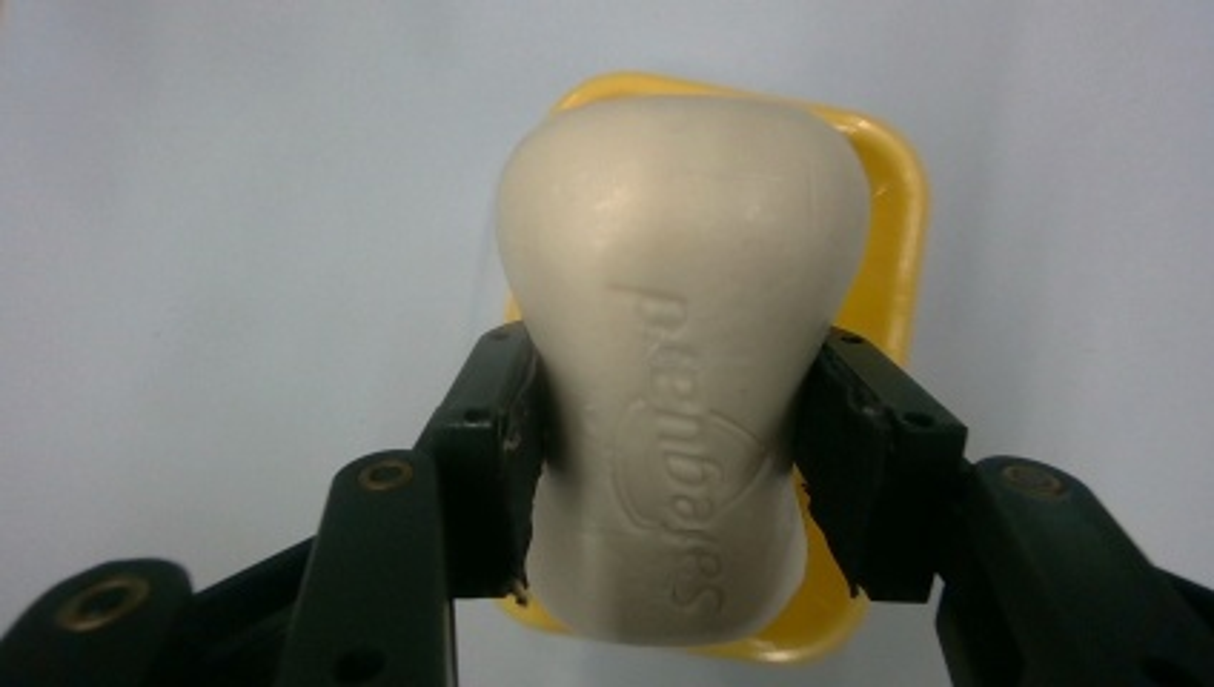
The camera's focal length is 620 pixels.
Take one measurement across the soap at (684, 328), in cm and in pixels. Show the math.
Real span ≈ 7.2 cm
Edge pixels: (684, 98), (684, 645)
Apparent span = 645 − 98 = 547 px
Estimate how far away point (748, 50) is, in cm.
18.1
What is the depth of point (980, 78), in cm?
18.4
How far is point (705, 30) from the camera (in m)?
0.181
